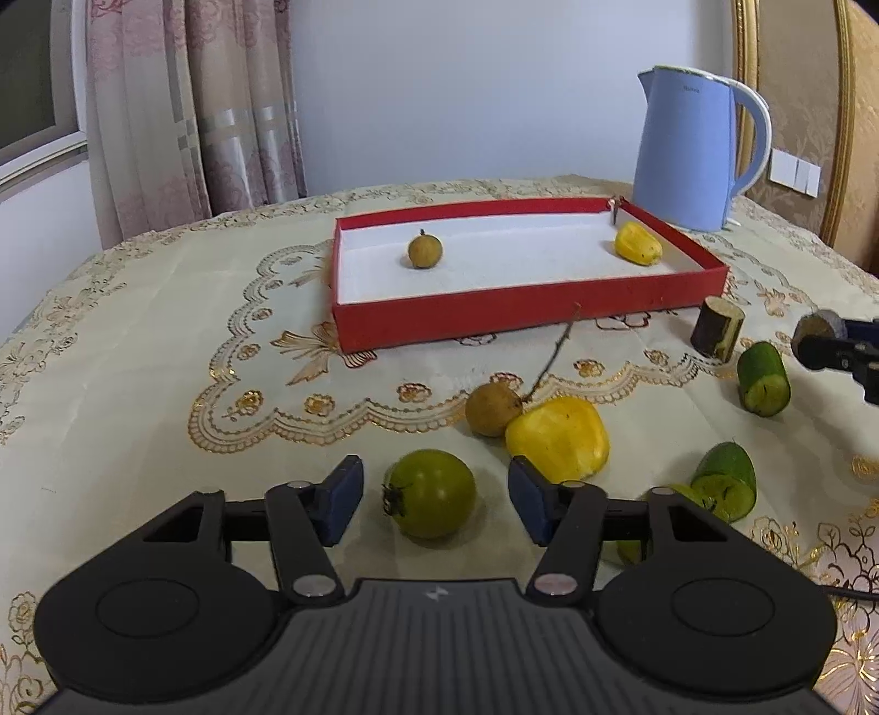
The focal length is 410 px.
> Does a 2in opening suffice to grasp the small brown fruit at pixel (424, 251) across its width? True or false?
true
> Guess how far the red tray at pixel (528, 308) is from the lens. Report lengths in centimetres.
25.7cm
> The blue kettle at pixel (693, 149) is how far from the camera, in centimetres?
41.6cm
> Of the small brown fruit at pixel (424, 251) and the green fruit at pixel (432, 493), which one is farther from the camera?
the small brown fruit
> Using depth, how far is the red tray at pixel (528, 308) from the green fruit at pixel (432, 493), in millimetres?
161mm
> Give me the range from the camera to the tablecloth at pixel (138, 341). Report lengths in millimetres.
282mm
